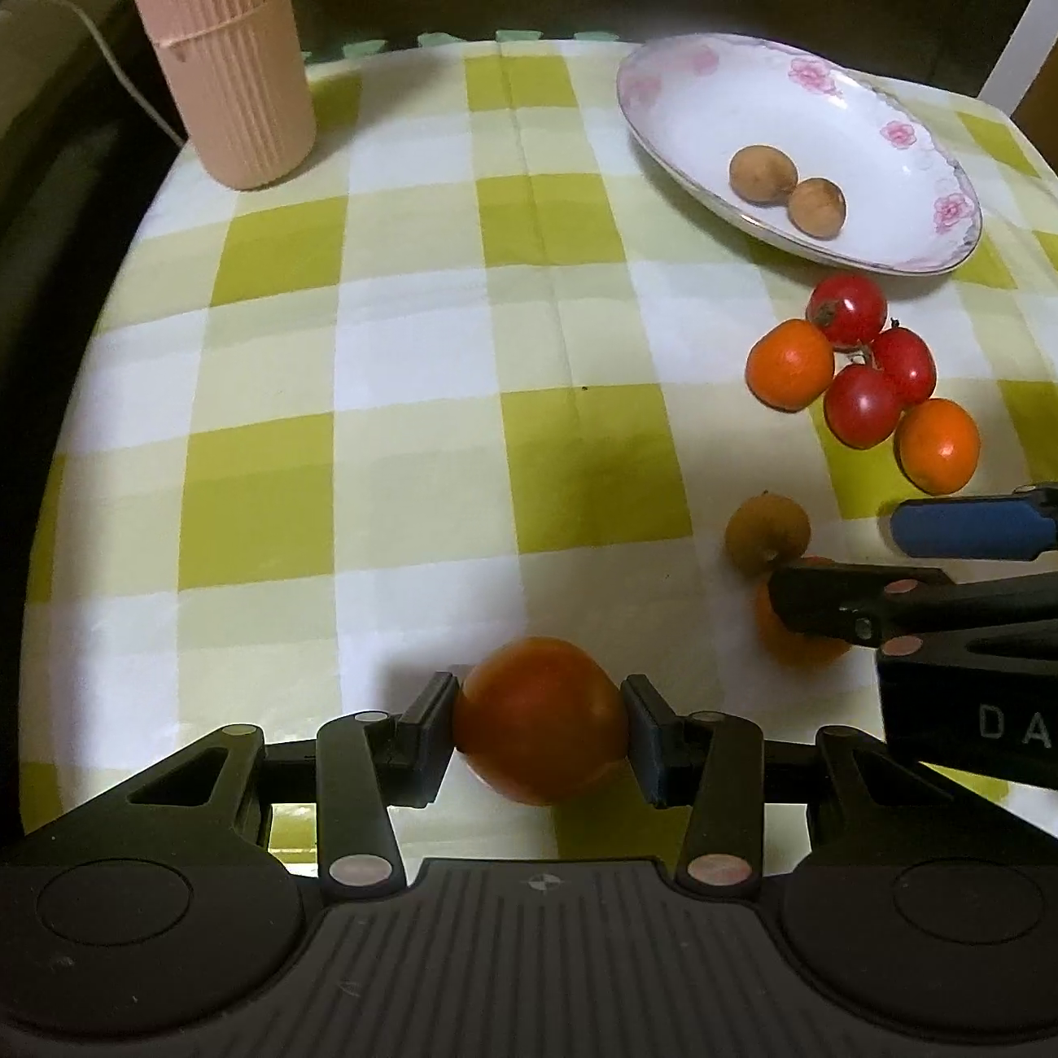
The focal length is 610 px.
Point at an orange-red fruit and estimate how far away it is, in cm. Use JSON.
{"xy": [542, 721], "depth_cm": 12.2}
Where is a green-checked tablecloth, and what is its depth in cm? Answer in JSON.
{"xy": [424, 367], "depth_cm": 19.7}
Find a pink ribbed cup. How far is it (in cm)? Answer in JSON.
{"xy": [237, 90], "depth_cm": 16.4}
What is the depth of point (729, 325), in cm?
21.0
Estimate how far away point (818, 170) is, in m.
0.23
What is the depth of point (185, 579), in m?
0.17
